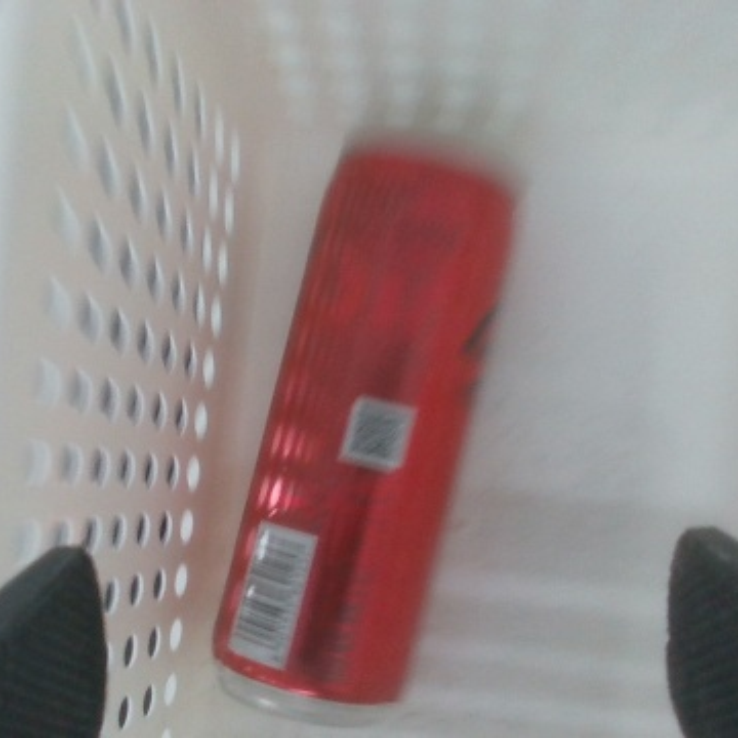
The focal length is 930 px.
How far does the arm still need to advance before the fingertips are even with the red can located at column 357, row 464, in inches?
Approximately 4.0 inches.
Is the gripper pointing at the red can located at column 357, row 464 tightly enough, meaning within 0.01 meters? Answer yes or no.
No.
